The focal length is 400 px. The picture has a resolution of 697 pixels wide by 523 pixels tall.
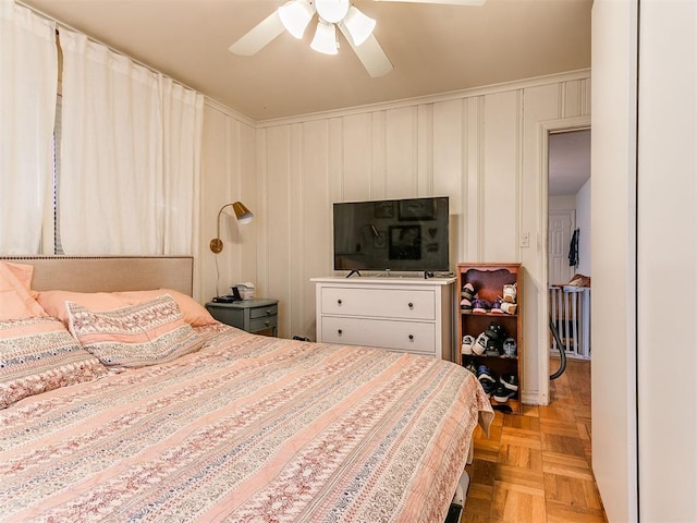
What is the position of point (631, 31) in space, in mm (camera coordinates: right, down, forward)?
(927, -756, 1322)

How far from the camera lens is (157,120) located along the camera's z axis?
9.60ft

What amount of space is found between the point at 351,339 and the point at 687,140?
265cm

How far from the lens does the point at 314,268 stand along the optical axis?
3.99 m

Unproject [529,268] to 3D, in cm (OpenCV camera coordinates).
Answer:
(144, 6, 321)

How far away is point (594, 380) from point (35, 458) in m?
2.30

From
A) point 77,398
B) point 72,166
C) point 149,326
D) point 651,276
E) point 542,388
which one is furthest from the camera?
point 542,388

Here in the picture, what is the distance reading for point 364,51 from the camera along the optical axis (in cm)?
206

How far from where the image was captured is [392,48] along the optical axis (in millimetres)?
2639

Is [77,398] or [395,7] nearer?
[77,398]

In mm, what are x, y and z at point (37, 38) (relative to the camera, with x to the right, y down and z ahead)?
(-1708, -1223, 2213)

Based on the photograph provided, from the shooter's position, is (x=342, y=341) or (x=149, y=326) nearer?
(x=149, y=326)

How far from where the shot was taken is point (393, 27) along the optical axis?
7.81 feet

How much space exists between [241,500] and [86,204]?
2.34 metres

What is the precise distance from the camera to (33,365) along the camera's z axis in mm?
1543

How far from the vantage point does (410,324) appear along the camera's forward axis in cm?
307

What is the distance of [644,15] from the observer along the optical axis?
1238 mm

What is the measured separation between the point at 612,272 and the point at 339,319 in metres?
2.11

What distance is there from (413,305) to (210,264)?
5.99ft

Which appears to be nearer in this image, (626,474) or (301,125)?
(626,474)

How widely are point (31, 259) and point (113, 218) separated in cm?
60

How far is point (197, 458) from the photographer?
1030mm

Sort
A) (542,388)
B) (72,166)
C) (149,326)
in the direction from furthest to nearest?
1. (542,388)
2. (72,166)
3. (149,326)
